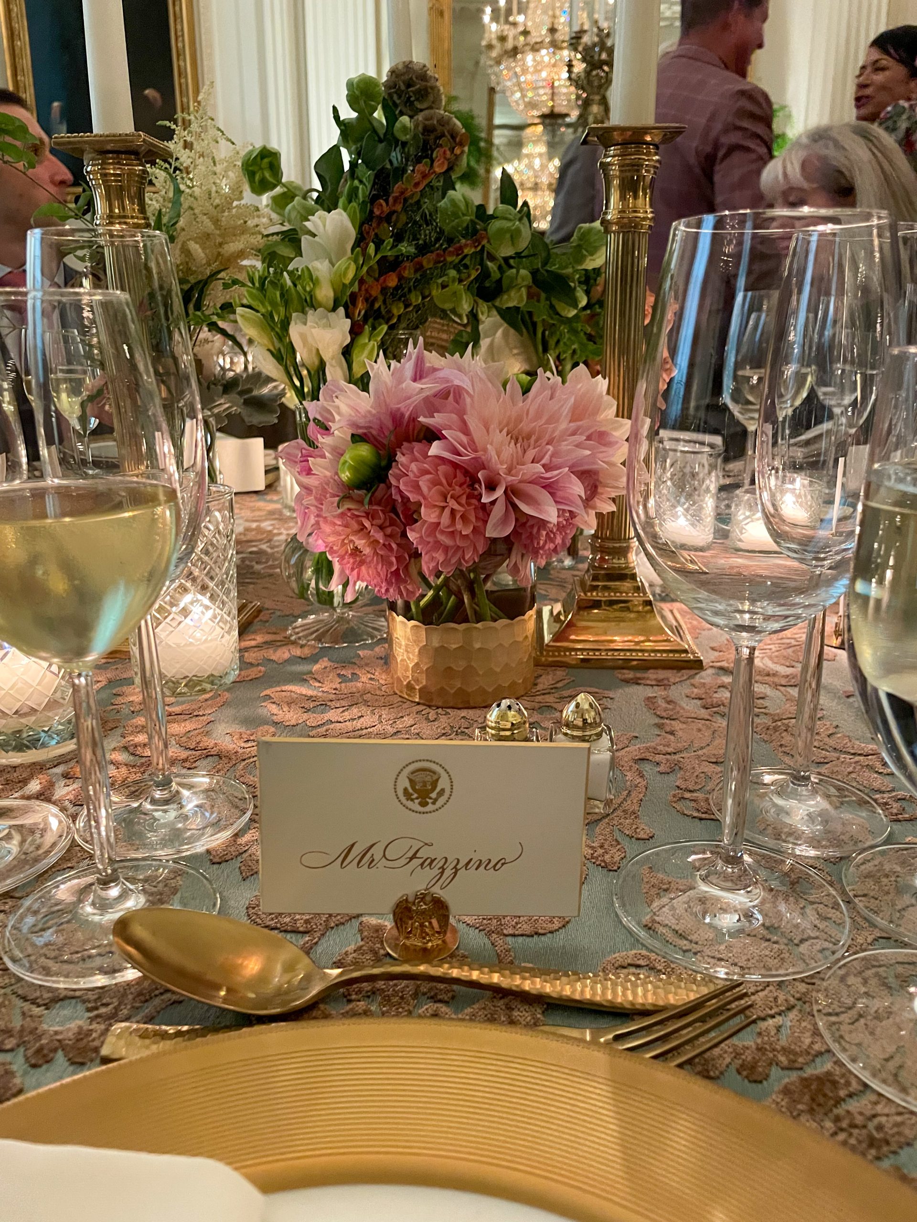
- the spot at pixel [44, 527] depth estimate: 0.335m
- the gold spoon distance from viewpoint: 0.329m
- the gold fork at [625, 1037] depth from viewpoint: 0.308m
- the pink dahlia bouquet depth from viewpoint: 0.473m
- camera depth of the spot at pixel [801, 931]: 0.369m
